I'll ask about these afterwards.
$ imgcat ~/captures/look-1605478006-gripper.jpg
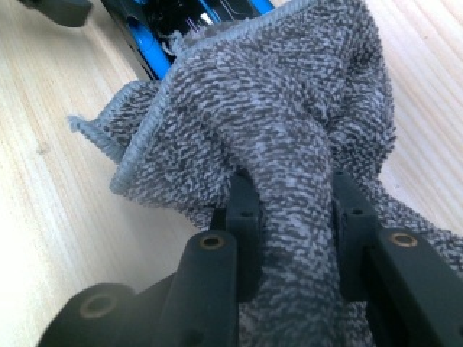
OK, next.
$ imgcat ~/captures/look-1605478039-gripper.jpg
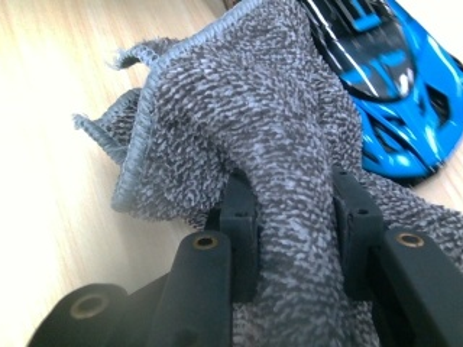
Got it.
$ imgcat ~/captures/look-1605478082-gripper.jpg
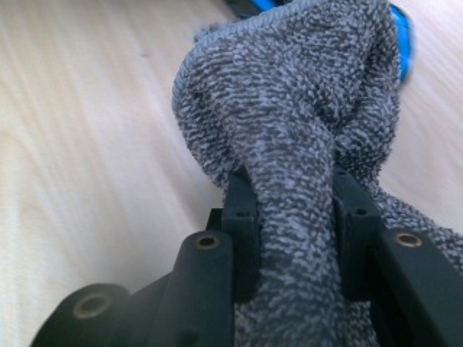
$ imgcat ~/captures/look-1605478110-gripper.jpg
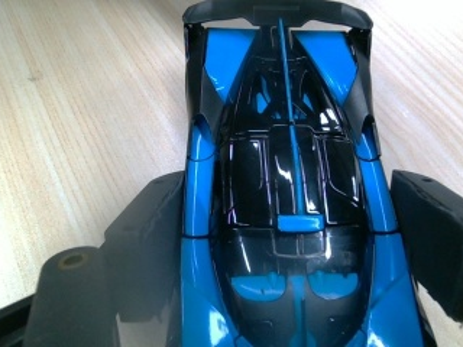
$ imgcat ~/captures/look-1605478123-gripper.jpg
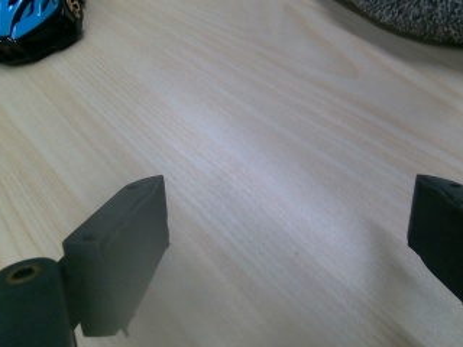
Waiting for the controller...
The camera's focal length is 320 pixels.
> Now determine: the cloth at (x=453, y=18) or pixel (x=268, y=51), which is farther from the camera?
Pixel (x=268, y=51) is further away.
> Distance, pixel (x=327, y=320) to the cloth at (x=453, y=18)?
Around 0.137 metres.
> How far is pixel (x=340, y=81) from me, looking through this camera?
0.150 metres from the camera.
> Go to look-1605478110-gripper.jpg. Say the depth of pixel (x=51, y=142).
Roughly 0.127 metres from the viewpoint.
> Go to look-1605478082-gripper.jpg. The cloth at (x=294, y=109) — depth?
Its depth is about 0.084 metres.
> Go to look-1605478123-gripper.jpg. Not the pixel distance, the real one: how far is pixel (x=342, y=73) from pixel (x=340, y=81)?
~0.006 metres
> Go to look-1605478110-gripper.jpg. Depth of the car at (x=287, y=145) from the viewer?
Looks like 0.077 metres.
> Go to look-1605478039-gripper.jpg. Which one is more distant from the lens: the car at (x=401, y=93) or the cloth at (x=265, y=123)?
The car is the more distant one.
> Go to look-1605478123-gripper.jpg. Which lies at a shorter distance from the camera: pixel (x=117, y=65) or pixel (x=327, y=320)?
Pixel (x=327, y=320), by the look of it.
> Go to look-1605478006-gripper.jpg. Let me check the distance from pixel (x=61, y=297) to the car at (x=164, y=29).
That's roughly 0.121 metres.
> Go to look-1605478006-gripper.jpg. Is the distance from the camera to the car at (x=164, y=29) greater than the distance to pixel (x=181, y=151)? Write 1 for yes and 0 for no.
1
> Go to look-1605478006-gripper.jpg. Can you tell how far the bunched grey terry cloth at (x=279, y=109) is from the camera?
0.084 metres or so.
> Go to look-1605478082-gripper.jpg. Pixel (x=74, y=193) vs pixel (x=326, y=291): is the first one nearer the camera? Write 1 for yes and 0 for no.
0
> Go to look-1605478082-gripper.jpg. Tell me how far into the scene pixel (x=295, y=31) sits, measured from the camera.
The depth is 0.090 metres.
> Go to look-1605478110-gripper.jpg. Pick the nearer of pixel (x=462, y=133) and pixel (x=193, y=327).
That would be pixel (x=193, y=327).
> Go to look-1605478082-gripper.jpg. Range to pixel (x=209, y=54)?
Depth: 0.086 metres.
